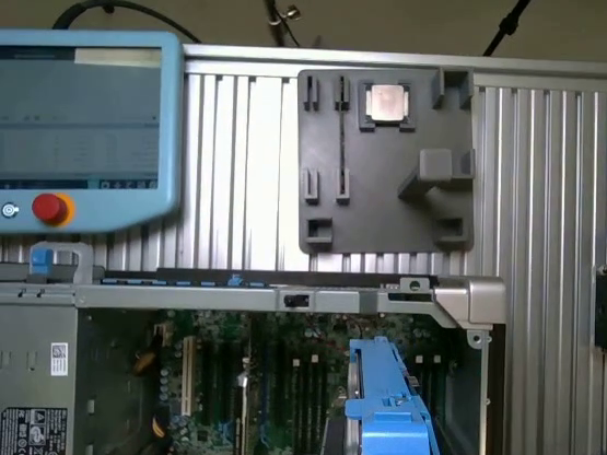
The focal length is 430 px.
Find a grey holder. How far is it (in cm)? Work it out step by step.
Location: (387, 153)
Endpoints: (386, 70), (387, 251)
Apparent size = √((387 − 386)² + (251 − 70)²) = 181 px
Real size ≈ 21.6 cm
Distance from the camera = focal length × real size ÷ apparent size = 430 × 21.6 ÷ 181 = 51.3 cm
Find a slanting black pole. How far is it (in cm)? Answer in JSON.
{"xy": [509, 24], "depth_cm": 92.2}
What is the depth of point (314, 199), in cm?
49.1
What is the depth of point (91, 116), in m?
0.47
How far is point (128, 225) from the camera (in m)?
0.46
